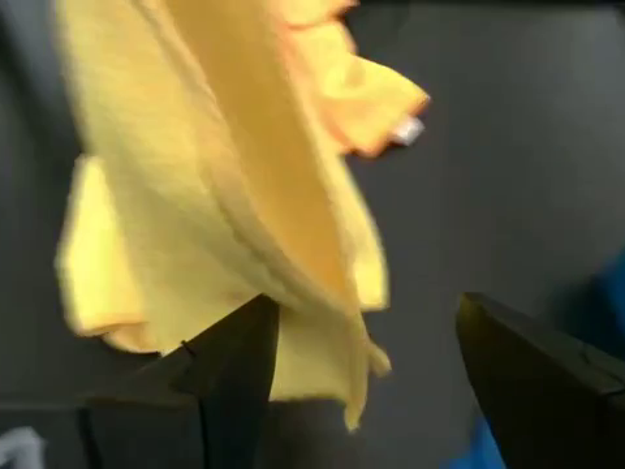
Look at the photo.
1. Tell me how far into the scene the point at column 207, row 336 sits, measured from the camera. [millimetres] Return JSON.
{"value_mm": 78}
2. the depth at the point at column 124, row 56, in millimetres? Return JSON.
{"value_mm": 92}
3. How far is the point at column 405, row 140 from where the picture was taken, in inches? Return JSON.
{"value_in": 12.8}
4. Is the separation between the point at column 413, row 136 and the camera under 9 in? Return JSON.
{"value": false}
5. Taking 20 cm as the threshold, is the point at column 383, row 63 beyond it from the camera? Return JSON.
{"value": true}
